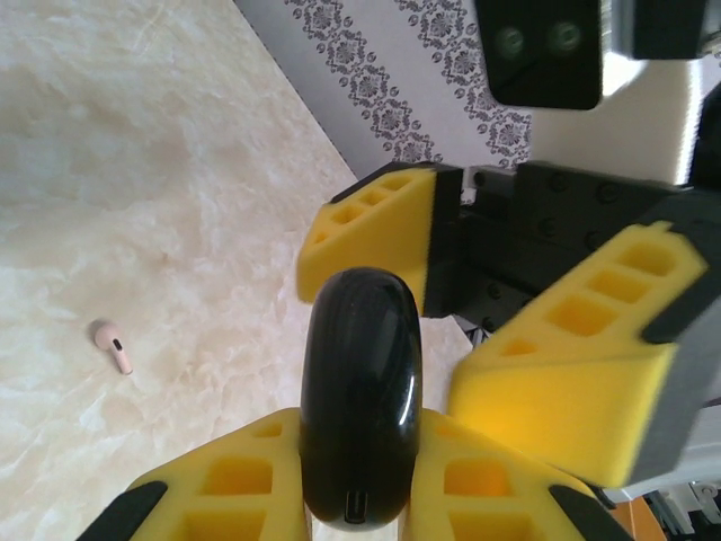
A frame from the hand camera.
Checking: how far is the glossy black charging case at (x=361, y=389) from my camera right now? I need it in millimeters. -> Roughly 67 mm from the viewpoint.
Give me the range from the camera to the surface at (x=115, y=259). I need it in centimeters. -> About 30.4 cm.
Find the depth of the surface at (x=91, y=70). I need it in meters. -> Close to 0.364 m.
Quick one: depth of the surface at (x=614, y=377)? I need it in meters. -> About 0.078 m from the camera.
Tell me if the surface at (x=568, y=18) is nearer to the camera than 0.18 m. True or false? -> true
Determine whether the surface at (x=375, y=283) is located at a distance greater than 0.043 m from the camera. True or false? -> true
